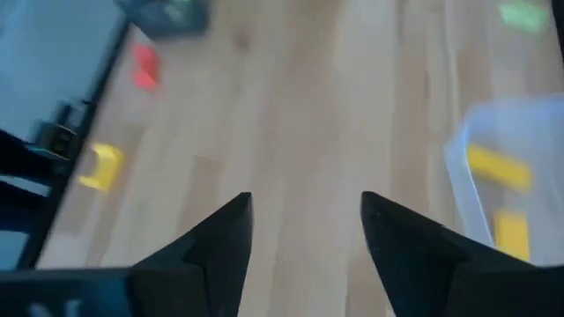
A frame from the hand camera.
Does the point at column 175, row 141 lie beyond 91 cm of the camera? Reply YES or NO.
NO.
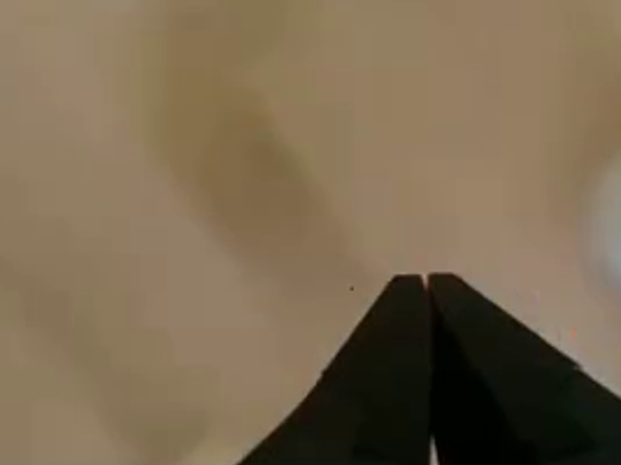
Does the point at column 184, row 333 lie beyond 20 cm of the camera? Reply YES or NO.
YES.
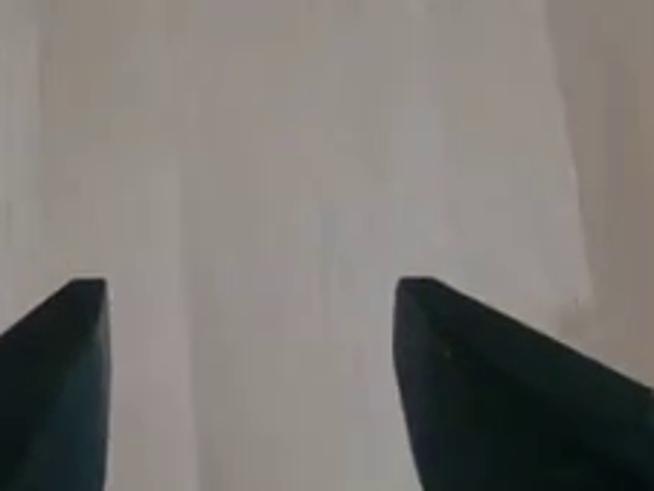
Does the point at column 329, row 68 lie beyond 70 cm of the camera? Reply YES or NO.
NO.
